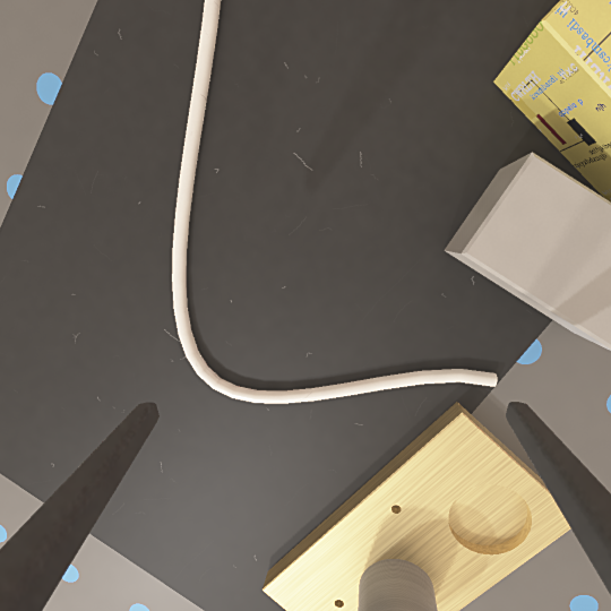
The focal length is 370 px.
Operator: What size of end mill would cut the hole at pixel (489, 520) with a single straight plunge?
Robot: 4 centimeters
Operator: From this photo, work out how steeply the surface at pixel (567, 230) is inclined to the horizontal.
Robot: 0 degrees
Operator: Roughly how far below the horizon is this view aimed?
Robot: 75 degrees
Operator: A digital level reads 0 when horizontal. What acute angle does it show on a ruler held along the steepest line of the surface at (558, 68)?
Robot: 90 degrees
